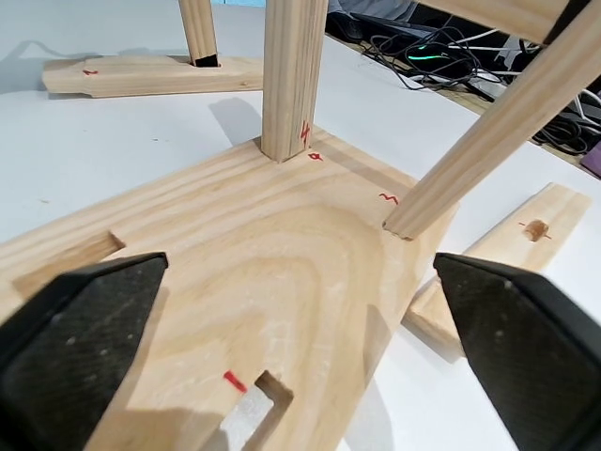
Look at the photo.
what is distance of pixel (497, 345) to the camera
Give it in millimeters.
roughly 67 mm
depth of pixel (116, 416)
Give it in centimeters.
roughly 7.9 cm
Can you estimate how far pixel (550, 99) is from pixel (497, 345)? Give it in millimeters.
roughly 93 mm
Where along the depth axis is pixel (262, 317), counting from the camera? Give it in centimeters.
roughly 10.8 cm
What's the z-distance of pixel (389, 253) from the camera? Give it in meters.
roughly 0.145 m
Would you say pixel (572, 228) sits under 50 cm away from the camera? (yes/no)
yes
